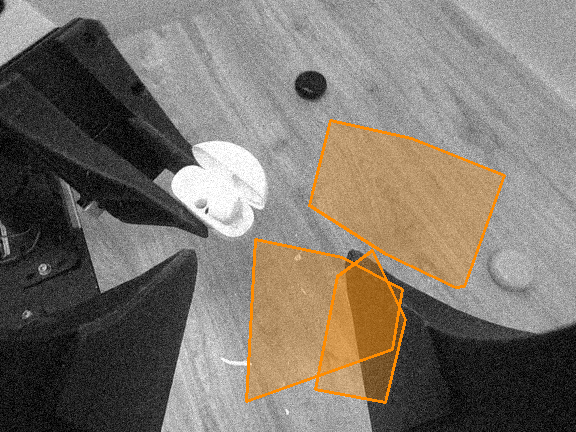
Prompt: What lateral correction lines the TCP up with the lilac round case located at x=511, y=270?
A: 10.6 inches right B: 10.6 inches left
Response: A

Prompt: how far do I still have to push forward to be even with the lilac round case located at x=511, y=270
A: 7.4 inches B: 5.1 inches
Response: B

